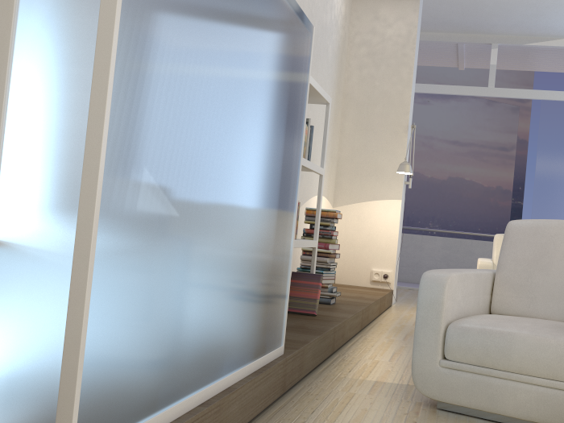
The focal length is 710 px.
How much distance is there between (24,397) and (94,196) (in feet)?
1.37

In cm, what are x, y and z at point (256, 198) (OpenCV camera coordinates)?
(-9, -4, 245)

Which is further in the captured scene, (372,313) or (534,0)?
(534,0)

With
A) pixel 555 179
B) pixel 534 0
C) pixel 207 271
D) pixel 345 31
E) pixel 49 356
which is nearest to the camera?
pixel 49 356

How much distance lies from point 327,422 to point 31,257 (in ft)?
4.92

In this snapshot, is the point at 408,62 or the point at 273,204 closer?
the point at 273,204

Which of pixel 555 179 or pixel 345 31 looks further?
pixel 555 179

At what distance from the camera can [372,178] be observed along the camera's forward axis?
7358mm

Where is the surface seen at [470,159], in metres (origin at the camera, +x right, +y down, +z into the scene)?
(4.19, -1.17, 15.69)

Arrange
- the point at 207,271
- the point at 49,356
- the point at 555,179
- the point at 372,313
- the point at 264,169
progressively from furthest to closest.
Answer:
the point at 555,179, the point at 372,313, the point at 264,169, the point at 207,271, the point at 49,356

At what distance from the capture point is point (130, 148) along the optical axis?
1.53 meters

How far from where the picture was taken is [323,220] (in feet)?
17.3

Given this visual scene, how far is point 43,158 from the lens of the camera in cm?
146

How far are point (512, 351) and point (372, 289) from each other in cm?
429

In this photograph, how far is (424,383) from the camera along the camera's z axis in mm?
2965

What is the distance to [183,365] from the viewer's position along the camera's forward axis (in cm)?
194

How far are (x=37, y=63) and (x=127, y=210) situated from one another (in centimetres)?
35

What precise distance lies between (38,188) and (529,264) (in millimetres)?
2516

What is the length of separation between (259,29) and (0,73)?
3.33ft

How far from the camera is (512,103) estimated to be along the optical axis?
54.9 ft

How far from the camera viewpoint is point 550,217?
9341 mm

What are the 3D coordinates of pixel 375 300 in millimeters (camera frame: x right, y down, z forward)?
(766, 735, 5842)

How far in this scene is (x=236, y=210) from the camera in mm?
2254
